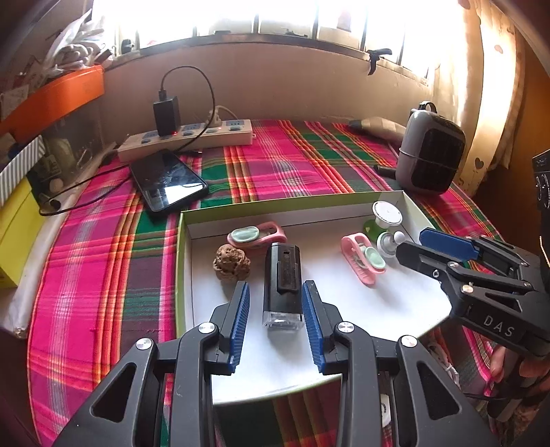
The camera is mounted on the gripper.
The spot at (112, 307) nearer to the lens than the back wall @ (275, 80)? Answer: Yes
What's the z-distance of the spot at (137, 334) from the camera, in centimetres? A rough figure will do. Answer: 13 centimetres
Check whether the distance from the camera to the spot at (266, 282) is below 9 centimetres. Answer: No
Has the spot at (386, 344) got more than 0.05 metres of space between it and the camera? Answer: Yes
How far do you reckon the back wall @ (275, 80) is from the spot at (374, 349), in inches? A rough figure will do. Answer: 21 inches
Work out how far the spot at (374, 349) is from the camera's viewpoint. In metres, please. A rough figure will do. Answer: 0.06 metres
